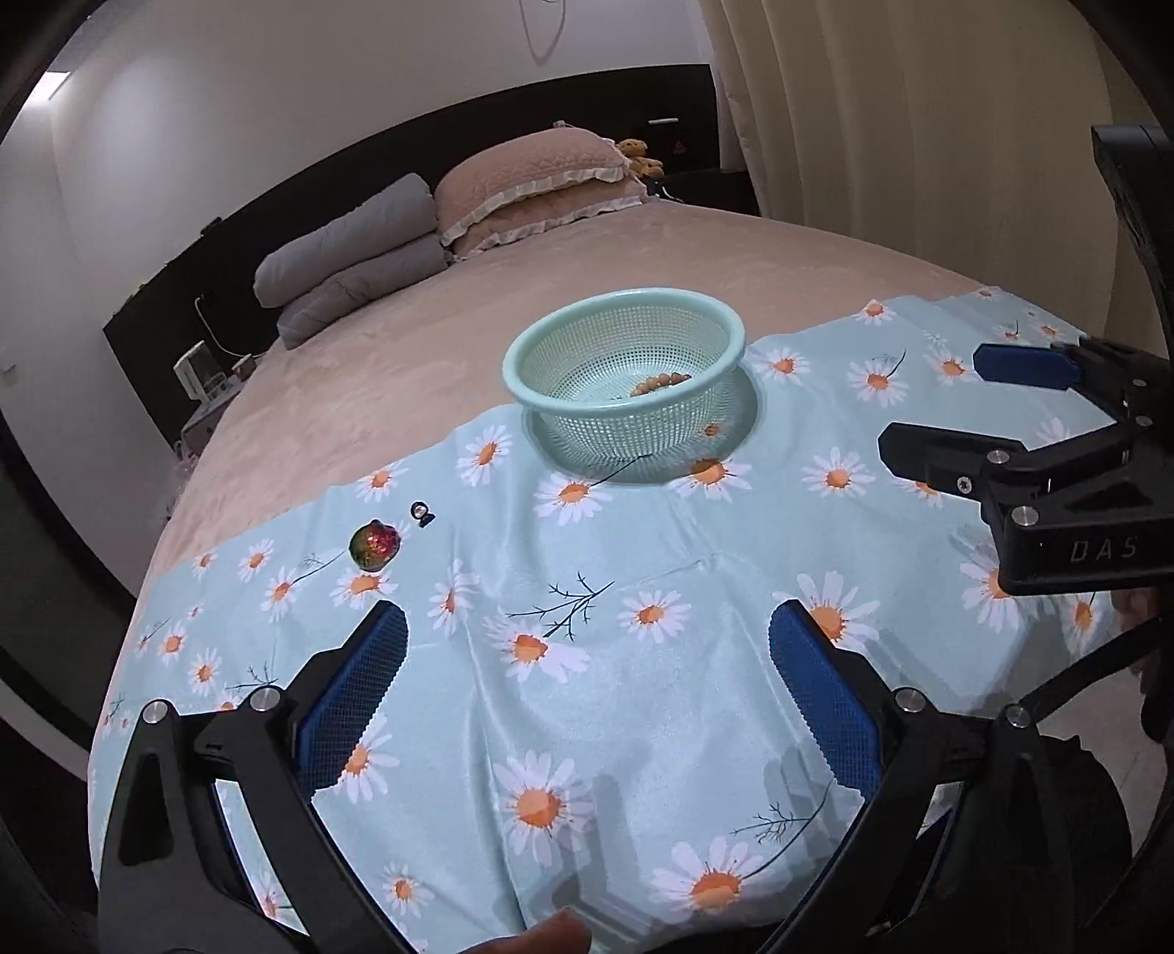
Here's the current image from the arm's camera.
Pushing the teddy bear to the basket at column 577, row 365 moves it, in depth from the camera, closer
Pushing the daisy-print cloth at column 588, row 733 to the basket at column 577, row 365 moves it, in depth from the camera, farther
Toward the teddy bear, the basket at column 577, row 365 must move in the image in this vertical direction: up.
